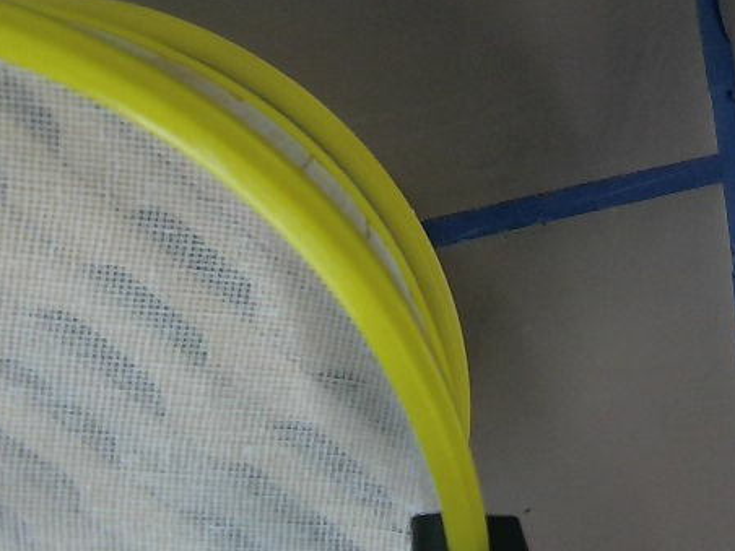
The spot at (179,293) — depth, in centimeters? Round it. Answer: 15 cm from the camera.
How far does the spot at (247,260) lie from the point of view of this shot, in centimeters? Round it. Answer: 14 cm, roughly.
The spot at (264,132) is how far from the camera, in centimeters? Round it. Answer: Maybe 12 cm.
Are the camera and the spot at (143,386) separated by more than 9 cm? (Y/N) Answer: Y
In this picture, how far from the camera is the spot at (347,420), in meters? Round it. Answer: The depth is 0.15 m.
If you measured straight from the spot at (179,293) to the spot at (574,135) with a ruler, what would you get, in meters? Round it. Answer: Roughly 0.15 m.
